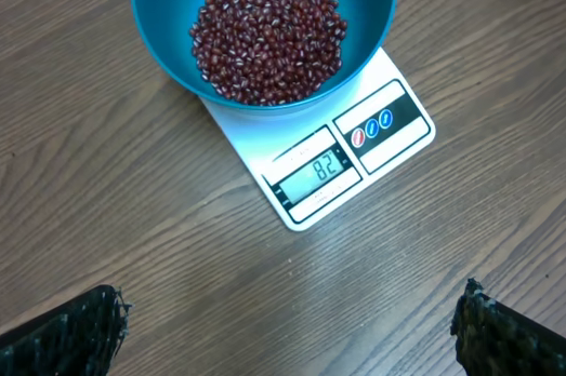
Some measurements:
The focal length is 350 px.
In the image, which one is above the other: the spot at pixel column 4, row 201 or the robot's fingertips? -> the spot at pixel column 4, row 201
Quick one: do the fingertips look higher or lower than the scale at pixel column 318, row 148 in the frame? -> lower
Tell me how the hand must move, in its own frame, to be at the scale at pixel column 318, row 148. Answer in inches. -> 0.9 in right, 1.2 in down, 8.0 in forward
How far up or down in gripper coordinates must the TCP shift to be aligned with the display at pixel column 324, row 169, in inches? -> 1.8 in down
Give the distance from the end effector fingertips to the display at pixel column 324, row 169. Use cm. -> 20.2 cm
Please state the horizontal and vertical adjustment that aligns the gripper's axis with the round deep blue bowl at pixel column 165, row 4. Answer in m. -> 0.091 m left, 0.077 m up
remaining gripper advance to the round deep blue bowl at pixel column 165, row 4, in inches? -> 8.2 in
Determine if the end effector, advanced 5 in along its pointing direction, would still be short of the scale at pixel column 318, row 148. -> yes
